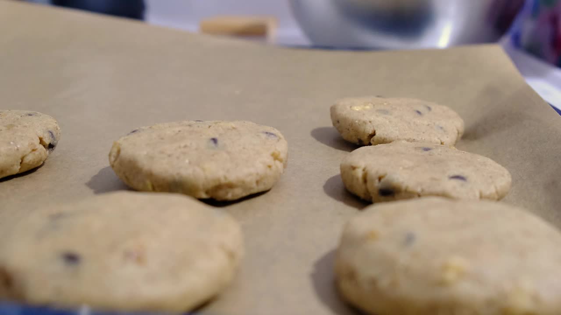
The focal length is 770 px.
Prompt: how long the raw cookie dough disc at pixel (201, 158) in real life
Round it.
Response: 6cm

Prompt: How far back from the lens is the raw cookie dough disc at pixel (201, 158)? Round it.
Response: 28cm

